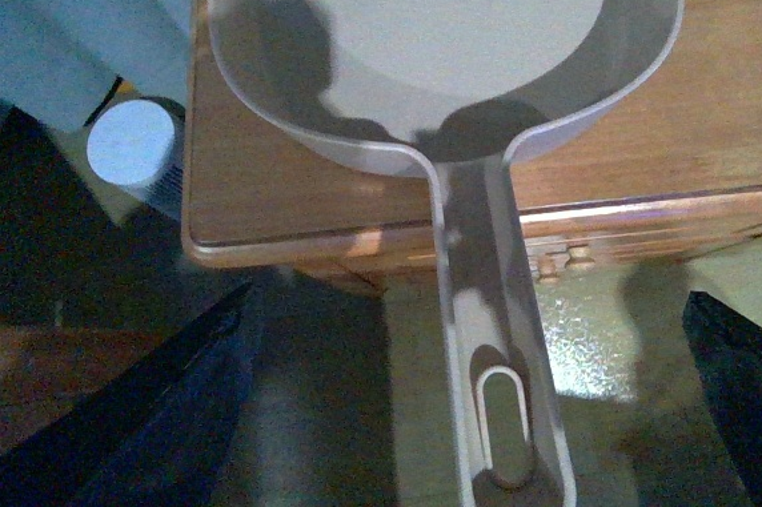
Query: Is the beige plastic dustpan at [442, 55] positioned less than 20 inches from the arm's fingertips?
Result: Yes.
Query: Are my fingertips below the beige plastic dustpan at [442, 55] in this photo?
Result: Yes.
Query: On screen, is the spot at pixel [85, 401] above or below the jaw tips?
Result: Below.
